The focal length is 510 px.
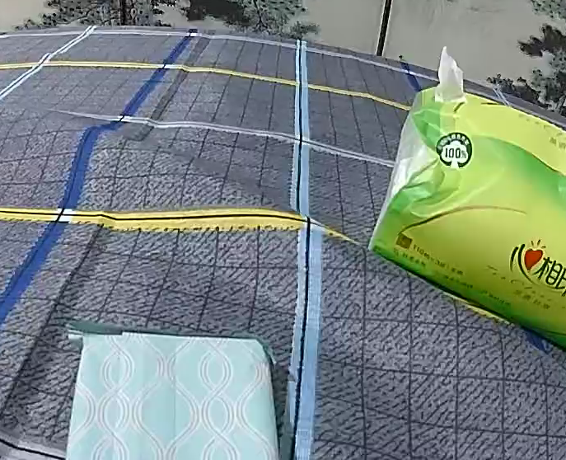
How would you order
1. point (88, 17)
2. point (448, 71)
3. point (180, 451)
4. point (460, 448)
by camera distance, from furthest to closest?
point (88, 17) > point (448, 71) > point (460, 448) > point (180, 451)

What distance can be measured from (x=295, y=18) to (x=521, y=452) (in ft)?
3.035

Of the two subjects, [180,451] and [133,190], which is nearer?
[180,451]

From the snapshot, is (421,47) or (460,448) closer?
(460,448)

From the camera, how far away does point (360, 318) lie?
16.9cm

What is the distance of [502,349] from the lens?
164 mm

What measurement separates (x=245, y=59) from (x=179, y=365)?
1.096ft

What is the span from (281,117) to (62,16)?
79.1 cm

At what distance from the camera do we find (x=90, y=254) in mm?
181

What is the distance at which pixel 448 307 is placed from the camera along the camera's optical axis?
6.74 inches

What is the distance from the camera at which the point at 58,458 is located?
4.42 inches

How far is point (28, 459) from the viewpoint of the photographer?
110 millimetres

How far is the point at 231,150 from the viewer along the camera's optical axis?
266 millimetres

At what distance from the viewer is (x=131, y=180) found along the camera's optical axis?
0.215 m

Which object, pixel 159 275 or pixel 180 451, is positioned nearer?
pixel 180 451

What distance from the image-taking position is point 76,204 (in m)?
0.205

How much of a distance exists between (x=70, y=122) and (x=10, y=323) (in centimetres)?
15.3

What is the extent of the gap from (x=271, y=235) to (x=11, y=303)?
0.317 ft

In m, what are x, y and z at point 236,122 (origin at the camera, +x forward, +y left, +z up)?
(0.297, 0.025, 0.064)

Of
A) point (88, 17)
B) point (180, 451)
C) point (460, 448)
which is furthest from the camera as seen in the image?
point (88, 17)

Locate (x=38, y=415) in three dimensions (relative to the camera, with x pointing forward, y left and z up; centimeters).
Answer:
(12.1, 6.7, -5.0)

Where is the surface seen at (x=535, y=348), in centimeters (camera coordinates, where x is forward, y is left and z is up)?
(16.5, -9.4, -3.6)

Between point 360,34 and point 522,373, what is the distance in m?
0.918
